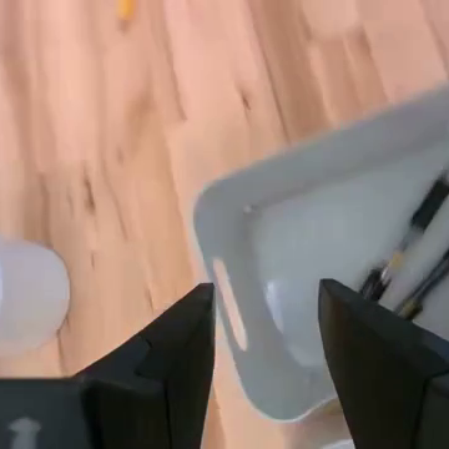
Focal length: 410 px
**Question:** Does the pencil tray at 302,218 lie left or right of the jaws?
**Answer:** right

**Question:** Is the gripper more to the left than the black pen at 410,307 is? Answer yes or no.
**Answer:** yes

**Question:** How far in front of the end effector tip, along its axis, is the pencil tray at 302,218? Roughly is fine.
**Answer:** 0.19 metres

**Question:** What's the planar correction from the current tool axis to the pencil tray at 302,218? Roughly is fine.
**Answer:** right 0.04 metres, down 0.04 metres

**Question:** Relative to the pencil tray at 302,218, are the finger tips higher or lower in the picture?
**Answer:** lower

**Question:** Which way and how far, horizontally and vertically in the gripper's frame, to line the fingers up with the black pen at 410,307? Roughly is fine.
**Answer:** right 0.11 metres, down 0.08 metres

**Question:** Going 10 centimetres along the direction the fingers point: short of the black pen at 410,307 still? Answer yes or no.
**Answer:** yes

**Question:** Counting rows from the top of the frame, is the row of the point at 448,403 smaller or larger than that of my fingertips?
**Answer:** larger

